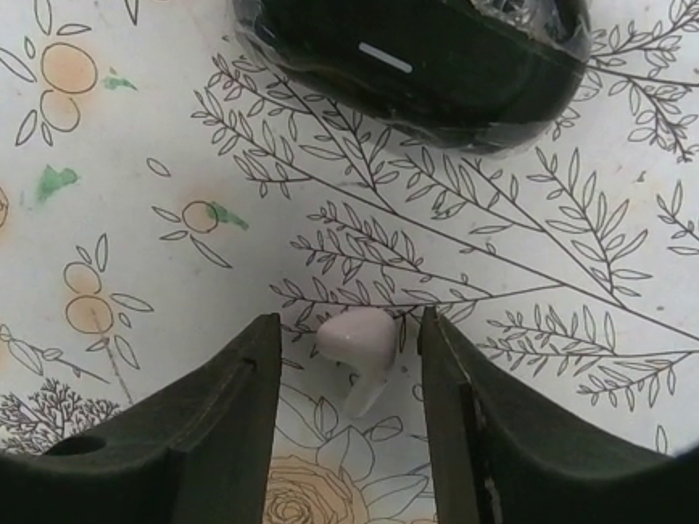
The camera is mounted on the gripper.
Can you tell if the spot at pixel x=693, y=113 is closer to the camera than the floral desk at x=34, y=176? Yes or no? yes
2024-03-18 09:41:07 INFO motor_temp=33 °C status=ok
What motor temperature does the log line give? 33 °C
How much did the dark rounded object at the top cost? I can't tell its price from the photo.
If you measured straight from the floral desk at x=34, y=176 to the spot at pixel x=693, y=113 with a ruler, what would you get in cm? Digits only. 14.7
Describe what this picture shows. Two dark gripper fingers are on either side of a small pale pinkish object on a white surface printed with leaves and flowers, with a dark, shiny rounded object at the top.
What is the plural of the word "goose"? Geese
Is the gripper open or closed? It's open.
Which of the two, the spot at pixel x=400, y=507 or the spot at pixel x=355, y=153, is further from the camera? spot at pixel x=400, y=507
